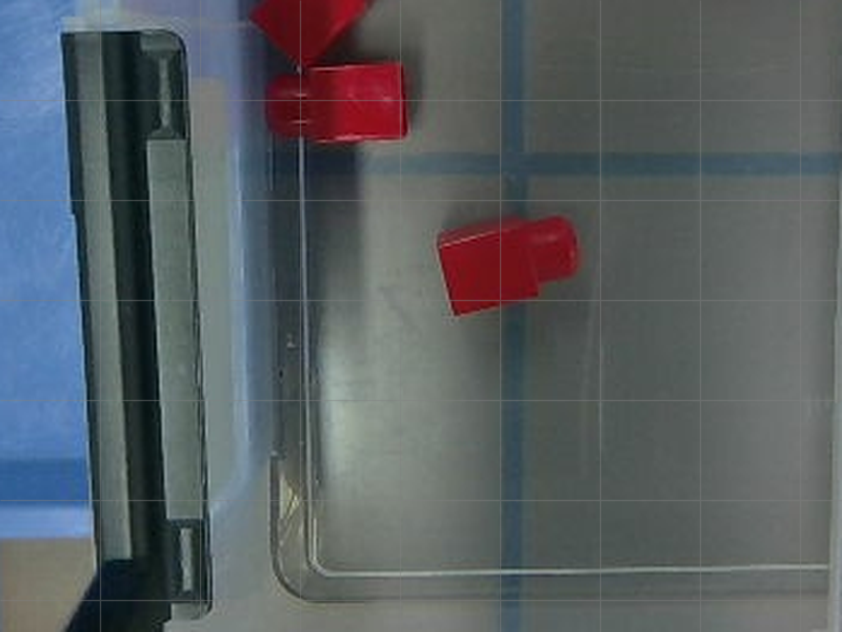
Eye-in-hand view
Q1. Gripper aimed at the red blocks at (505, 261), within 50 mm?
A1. yes

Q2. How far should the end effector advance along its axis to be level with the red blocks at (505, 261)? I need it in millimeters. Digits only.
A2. 294

